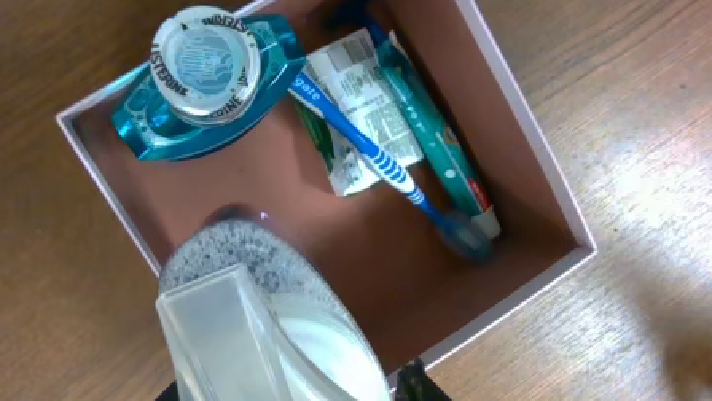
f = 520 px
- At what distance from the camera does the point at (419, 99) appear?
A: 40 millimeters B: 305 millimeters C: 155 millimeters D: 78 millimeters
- B
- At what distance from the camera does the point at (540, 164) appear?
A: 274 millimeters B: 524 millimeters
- A
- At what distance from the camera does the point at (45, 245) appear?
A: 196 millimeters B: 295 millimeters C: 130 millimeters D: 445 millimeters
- B
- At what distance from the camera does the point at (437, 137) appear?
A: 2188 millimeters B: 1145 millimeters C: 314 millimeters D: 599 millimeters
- C
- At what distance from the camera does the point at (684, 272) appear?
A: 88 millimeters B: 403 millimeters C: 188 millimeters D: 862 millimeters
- B
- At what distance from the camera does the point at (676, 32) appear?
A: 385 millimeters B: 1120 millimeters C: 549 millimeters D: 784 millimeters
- A
